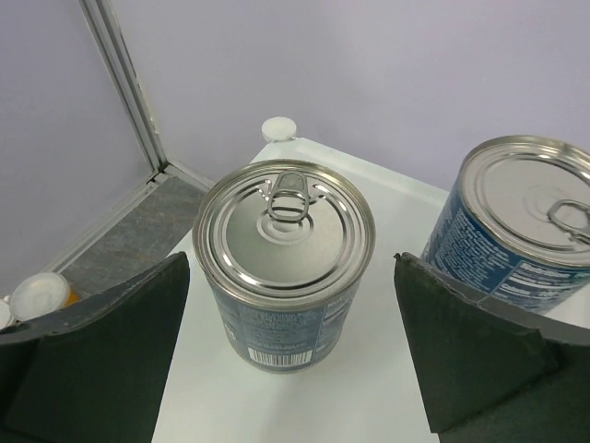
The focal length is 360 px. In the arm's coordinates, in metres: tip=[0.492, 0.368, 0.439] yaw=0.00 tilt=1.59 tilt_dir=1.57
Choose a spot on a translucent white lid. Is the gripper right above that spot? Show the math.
Translucent white lid: pixel (43, 293)
Going straight down, the gripper lands at: (290, 277)
Gap right in the image: about -0.303 m
Gap up in the image: about 0.138 m (as if seen from straight overhead; perspective puts the point's pixel below the landing spot)
Image right, in the arm's axes = (cos(yaw), sin(yaw)) = (cos(0.00), sin(0.00)) = (1.000, 0.000)
Image up, in the arm's axes = (-sin(yaw), cos(yaw)) = (0.000, 1.000)
Move = gap right * image right + gap up * image up = -0.303 * (1.000, 0.000) + 0.138 * (0.000, 1.000) = (-0.303, 0.138) m
New position = tip + move = (0.492, 0.368) + (-0.303, 0.138) = (0.189, 0.506) m
Length of the move = sqrt((-0.303)^2 + 0.138^2) = 0.333 m
Lined up (within 0.02 m)? 0.333 >= 0.02, so no
